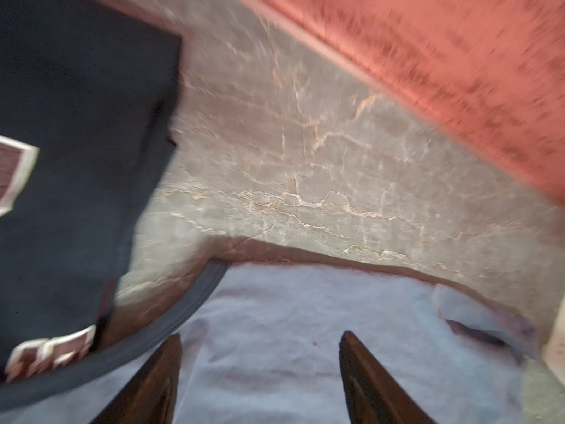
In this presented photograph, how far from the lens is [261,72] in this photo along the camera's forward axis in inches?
9.06

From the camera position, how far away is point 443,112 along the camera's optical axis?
33.3 centimetres

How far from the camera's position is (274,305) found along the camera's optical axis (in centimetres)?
22.5

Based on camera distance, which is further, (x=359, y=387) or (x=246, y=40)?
(x=246, y=40)

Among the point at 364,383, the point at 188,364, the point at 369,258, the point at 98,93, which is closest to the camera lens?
the point at 364,383

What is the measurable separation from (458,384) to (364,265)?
201 mm

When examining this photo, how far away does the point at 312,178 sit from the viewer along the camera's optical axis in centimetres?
24.8

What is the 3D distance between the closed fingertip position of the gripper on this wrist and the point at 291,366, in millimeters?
161

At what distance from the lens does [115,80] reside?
152 mm

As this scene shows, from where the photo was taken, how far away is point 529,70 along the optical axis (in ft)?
0.844

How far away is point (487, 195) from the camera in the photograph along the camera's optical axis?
36.0cm

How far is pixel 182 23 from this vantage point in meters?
0.202

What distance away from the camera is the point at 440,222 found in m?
0.320

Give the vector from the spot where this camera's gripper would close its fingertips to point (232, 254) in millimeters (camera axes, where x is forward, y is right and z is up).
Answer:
(117, -36, 15)

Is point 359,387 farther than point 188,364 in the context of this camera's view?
No

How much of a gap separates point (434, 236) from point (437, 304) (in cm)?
7.7

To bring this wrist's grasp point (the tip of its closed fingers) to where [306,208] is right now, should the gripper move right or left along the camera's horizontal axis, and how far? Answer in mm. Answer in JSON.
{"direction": "right", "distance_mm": 32}

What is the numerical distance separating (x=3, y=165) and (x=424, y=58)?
379 mm

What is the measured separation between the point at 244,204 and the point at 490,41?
0.886 ft

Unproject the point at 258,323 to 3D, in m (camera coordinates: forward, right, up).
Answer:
(0.218, -0.023, -0.096)

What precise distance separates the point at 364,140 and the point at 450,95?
0.131 meters

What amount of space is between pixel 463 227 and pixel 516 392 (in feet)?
0.771

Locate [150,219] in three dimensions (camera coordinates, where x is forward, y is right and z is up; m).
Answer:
(0.184, -0.108, -0.006)

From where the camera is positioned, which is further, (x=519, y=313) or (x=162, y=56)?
(x=519, y=313)

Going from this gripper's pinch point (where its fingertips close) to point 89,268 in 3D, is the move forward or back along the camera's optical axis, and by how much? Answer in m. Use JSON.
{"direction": "forward", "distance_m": 0.051}

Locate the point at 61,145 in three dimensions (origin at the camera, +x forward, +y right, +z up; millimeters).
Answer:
(142, -145, 41)

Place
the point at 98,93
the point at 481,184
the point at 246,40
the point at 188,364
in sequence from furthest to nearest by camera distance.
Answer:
the point at 481,184, the point at 246,40, the point at 188,364, the point at 98,93
